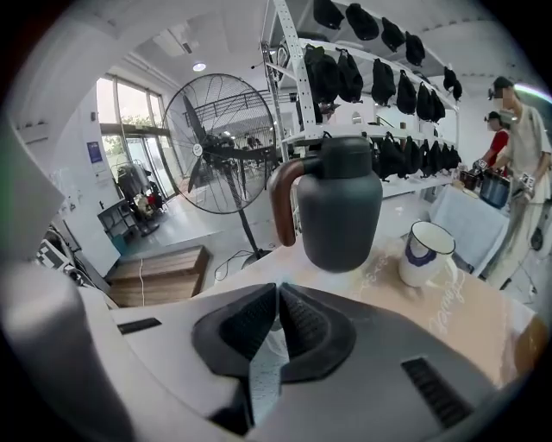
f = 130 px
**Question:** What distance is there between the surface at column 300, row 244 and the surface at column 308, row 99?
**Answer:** 0.57 metres

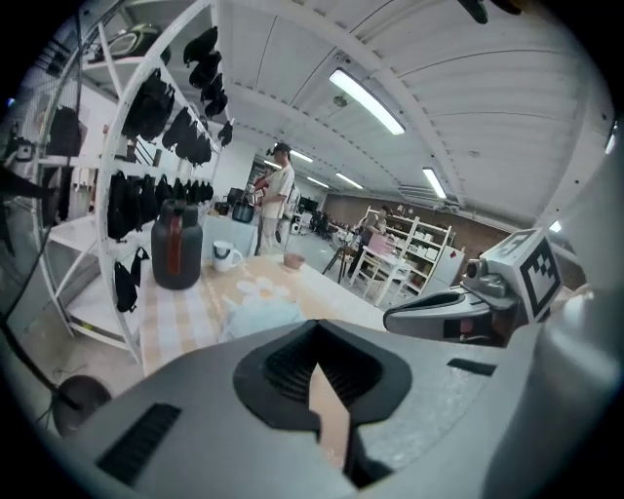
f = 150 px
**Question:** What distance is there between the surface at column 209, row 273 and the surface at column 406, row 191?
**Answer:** 5.01 metres

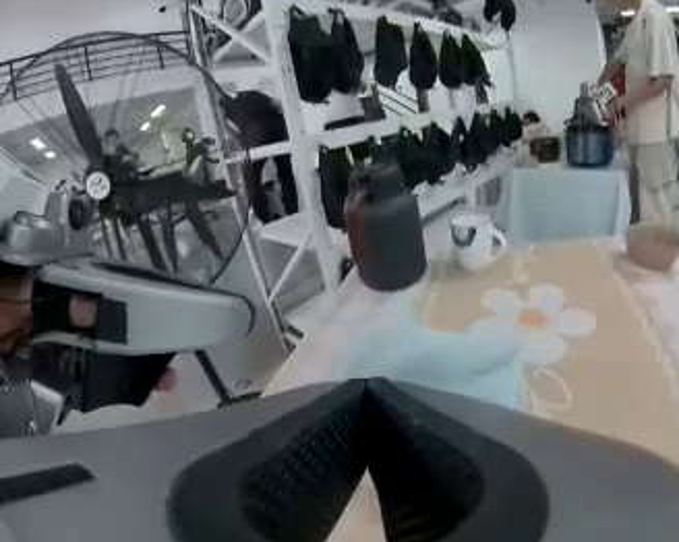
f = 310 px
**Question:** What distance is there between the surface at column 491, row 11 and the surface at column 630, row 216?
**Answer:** 1.53 metres

